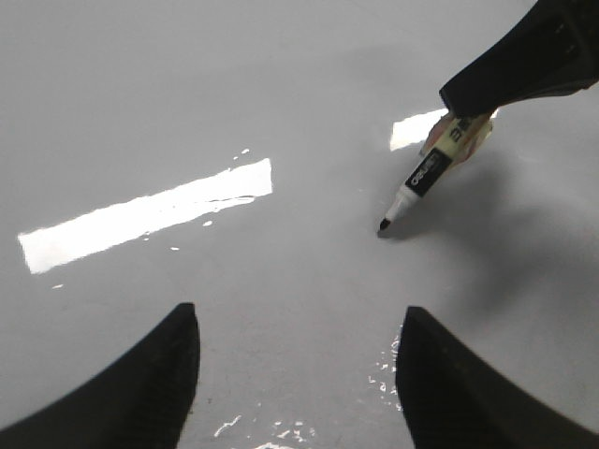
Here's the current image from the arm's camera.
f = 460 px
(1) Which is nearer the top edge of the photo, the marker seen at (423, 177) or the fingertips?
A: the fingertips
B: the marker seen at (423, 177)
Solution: B
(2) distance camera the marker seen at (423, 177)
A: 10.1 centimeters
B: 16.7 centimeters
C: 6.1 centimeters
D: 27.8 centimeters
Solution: D
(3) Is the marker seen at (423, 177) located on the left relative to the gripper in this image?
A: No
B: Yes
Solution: A
